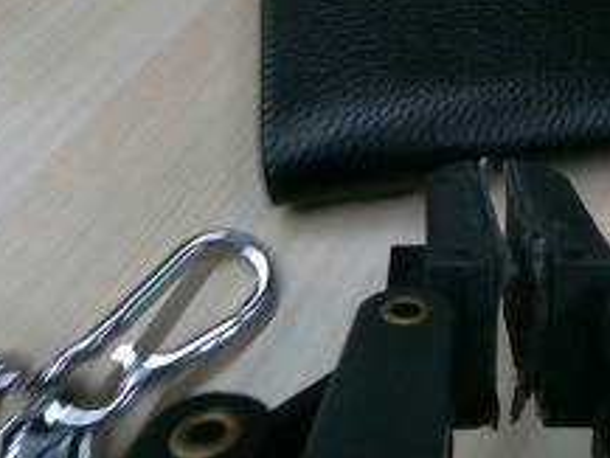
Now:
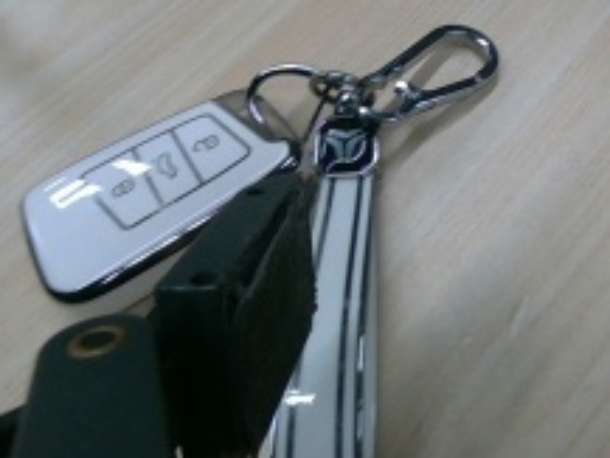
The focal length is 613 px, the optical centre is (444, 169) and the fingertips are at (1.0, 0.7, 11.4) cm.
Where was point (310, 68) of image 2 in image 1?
out of view
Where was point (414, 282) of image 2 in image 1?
out of view
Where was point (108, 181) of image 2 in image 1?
out of view
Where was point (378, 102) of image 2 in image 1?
[87, 384]
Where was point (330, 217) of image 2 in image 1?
out of view
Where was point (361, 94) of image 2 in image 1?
[51, 387]
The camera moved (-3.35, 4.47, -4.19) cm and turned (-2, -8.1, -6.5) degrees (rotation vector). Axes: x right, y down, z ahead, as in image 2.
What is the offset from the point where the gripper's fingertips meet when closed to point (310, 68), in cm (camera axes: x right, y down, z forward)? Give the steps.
Match in image 1: out of view, so can't triangulate
Estimated depth ≈ 15.4 cm
Right of the camera = (x - centre x) × depth / focal length = (310 - 444) × 15.4 / 613 = -3.4 cm
Down from the camera = (y - centre y) × depth / focal length = (68 - 169) × 15.4 / 613 = -2.5 cm
From the fingertips = (right, down, depth) - fingertips = (-3.4, -2.5, 15.4) - (1.0, 0.7, 11.4) = (-4.4, -3.2, 4.0) cm
If I closed now, would that point be between the fingertips? no
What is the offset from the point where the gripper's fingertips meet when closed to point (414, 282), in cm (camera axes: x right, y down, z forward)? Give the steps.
Match in image 1: out of view, so can't triangulate
Estimated depth ≈ 14.4 cm
Right of the camera = (x - centre x) × depth / focal length = (414 - 444) × 14.4 / 613 = -0.7 cm
Down from the camera = (y - centre y) × depth / focal length = (282 - 169) × 14.4 / 613 = 2.7 cm
From the fingertips = (right, down, depth) - fingertips = (-0.7, 2.7, 14.4) - (1.0, 0.7, 11.4) = (-1.7, 2.0, 3.0) cm
If I closed now, would that point be between the fingertips? no
